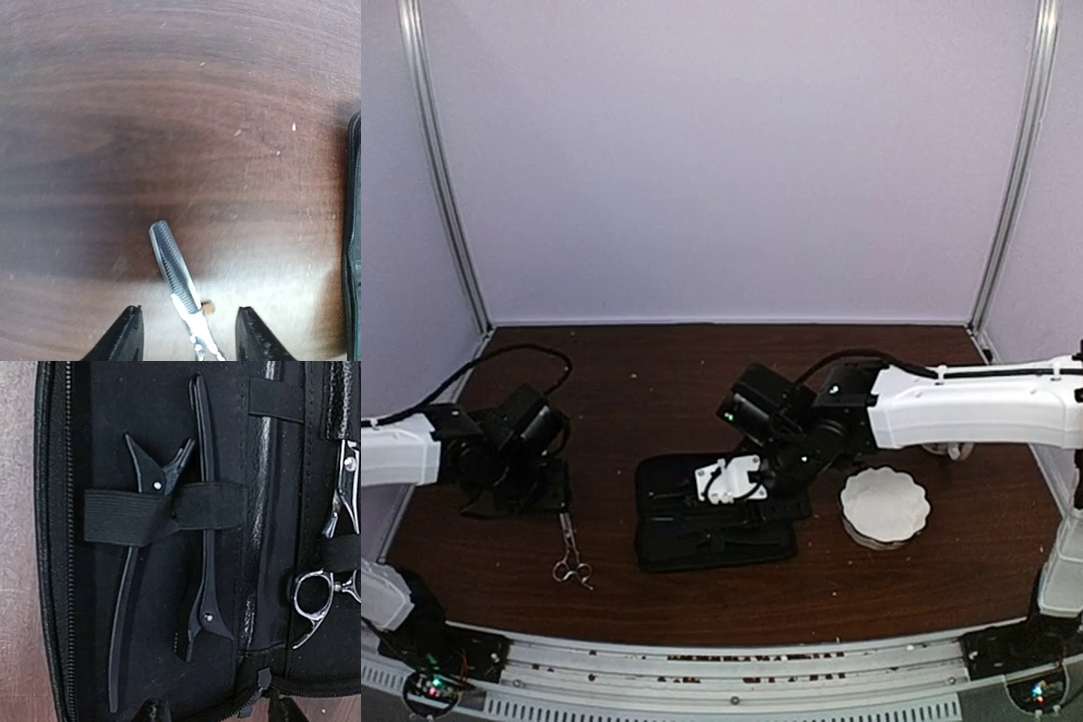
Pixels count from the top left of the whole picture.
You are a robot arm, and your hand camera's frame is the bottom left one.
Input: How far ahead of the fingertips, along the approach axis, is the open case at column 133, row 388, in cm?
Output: 8 centimeters
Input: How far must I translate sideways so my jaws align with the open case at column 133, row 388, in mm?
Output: left: 32 millimeters
